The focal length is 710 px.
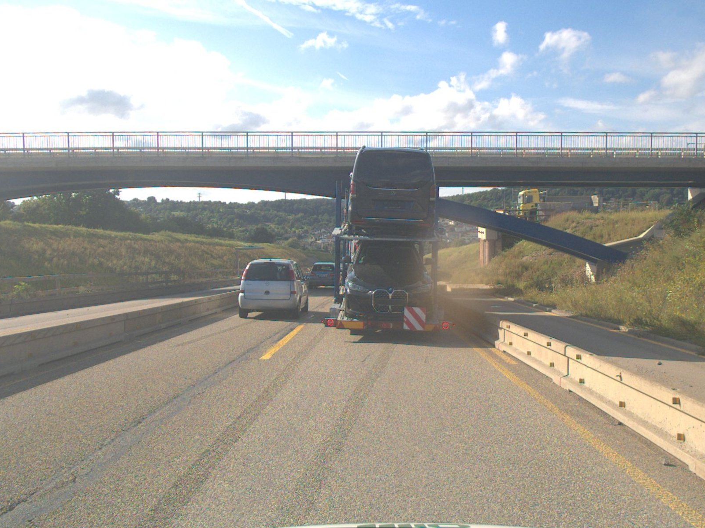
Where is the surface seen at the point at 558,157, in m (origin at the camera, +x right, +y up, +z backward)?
(12.31, 6.08, -41.96)

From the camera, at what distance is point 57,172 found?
139 ft

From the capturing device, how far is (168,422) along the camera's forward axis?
684 centimetres

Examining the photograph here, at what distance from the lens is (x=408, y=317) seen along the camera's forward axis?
1327 cm

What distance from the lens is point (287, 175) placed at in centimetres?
4200

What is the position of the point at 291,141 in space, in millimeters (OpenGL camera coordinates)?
(-3392, 6451, -39444)

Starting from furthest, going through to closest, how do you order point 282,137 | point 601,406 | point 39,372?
point 282,137, point 39,372, point 601,406

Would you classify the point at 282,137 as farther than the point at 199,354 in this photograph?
Yes

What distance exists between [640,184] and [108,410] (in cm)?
4496

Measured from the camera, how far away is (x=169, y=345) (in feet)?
43.1

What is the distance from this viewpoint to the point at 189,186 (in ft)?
156

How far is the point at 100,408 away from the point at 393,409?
10.0ft

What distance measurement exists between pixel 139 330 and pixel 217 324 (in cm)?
342

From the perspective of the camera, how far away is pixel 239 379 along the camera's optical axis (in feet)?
30.5

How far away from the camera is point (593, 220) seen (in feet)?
193

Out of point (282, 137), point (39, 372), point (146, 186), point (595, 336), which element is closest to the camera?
point (39, 372)

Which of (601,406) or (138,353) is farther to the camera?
(138,353)

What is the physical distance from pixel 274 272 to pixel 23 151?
26955mm

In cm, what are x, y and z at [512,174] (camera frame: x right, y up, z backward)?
(939, 502, -4151)

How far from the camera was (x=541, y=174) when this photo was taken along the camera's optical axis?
136ft

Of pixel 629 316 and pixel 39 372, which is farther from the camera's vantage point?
pixel 629 316

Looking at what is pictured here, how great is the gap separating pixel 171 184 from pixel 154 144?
800 cm

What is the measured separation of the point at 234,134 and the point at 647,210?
37239 mm
